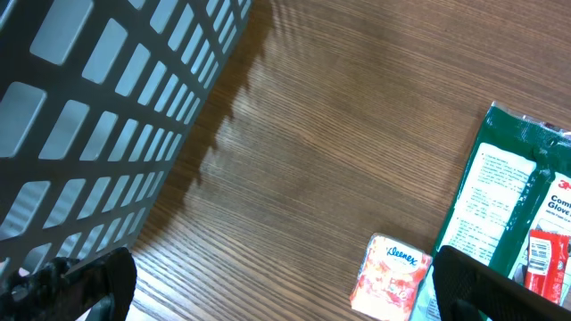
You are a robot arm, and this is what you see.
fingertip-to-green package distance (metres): 0.284
